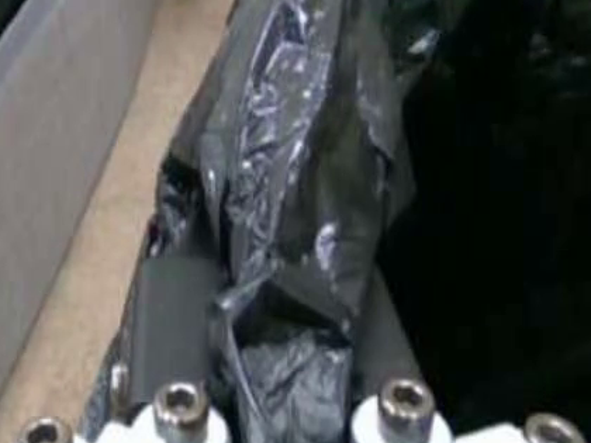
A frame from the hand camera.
In terms of distance from the camera, does pixel (579, 248) exceed pixel (223, 158)? Return a boolean. True
How far is pixel (294, 412) from where the picture was taken? Give it in cm. Reply in plain English. Approximately 9.3 cm.
How distant is pixel (294, 412) from pixel (17, 87)? Give it in cm. Reply in plain English. It's about 67.0 cm.
camera to pixel (397, 44) distance pls
Give it in cm. Reply in plain English. 13.6 cm from the camera.
Work out how far pixel (17, 87) is from the camera's viewpoint. Give it in cm. Reply in plain English. 68.4 cm.
Which is farther away in this picture, pixel (109, 121) or pixel (211, 438)? Reply in plain English. I'd go with pixel (109, 121).
Estimate, in the real 3D scene, the distance from pixel (223, 158) to pixel (397, 44). Give it in cm. Reply in plain English. I'd say 4.2 cm.
